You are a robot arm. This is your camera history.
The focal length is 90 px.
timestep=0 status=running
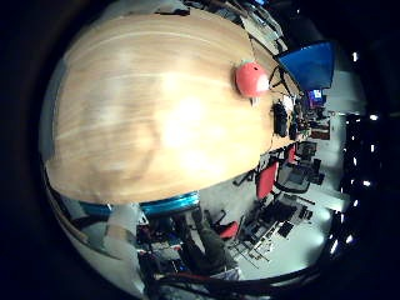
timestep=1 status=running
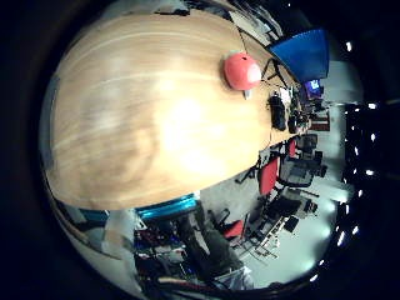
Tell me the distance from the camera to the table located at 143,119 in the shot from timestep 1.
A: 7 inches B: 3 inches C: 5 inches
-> A
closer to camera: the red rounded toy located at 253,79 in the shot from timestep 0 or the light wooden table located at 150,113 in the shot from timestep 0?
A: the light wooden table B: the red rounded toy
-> A
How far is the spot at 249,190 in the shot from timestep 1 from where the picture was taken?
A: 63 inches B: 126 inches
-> A
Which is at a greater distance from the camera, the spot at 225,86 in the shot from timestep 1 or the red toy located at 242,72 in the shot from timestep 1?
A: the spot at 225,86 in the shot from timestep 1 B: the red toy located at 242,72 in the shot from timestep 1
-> A
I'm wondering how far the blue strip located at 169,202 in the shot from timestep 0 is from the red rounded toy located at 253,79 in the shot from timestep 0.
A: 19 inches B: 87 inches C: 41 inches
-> A
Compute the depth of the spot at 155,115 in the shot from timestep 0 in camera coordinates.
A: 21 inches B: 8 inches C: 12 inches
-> B
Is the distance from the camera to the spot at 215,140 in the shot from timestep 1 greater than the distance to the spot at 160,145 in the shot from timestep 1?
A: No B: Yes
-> B
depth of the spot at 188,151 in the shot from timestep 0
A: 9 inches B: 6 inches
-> A
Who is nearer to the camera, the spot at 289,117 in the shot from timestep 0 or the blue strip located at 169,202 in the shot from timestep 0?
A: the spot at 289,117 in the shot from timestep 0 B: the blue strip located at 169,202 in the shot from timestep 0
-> B
